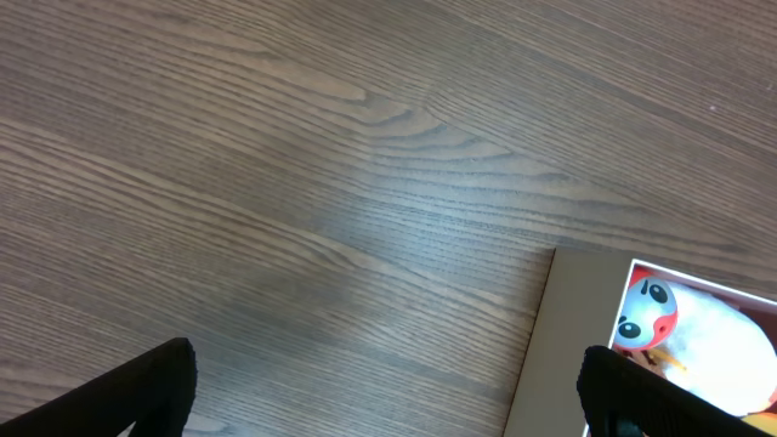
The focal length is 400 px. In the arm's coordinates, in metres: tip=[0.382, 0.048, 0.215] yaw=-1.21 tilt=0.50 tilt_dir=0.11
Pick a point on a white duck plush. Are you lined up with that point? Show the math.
White duck plush: at (713, 352)
Spot straight below the gripper: (350, 268)
Gap right in the picture ≈ 0.266 m
Gap up in the picture ≈ -0.058 m
Picture right, in the arm's axes = (cos(yaw), sin(yaw)) = (cos(-1.21), sin(-1.21)) = (0.353, -0.936)
Picture up, in the arm's axes = (-sin(yaw), cos(yaw)) = (0.936, 0.353)
Move = gap right · picture right + gap up · picture up = 0.266 · (0.353, -0.936) + (-0.058) · (0.936, 0.353) = (0.040, -0.269) m
New position = tip + move = (0.382, 0.048) + (0.040, -0.269) = (0.422, -0.221) m
Length of the move = √(0.040² + (-0.269)²) = 0.272 m
Lined up (within 0.02 m)? 0.272 ≥ 0.02, so no
